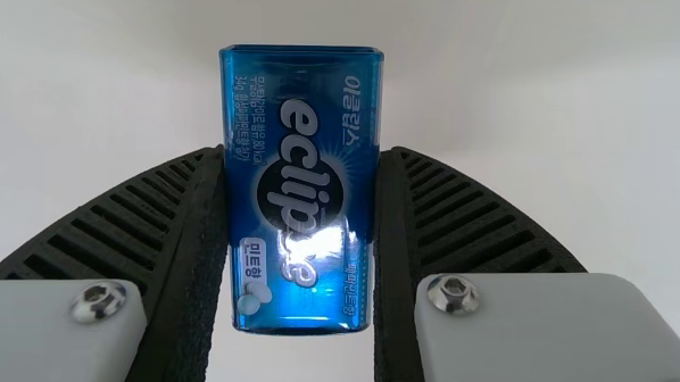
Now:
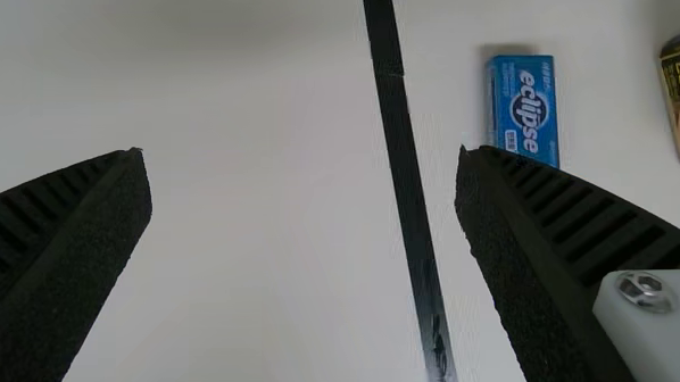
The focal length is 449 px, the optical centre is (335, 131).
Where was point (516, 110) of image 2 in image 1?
moved
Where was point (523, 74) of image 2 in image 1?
moved
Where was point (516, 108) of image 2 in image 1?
moved
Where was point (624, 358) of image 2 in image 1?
on the gripper
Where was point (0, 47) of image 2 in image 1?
out of view
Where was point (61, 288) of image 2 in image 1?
on the gripper
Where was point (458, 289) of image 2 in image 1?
out of view
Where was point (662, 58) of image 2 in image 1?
out of view
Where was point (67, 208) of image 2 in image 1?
on the gripper
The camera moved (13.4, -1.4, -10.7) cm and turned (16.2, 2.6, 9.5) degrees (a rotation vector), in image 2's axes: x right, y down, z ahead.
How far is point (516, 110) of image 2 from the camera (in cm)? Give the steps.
In image 1: it moved, so can't triangulate
Depth by eye: about 27.6 cm
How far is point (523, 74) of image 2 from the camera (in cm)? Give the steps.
In image 1: it moved, so can't triangulate
Depth by eye: about 27.9 cm
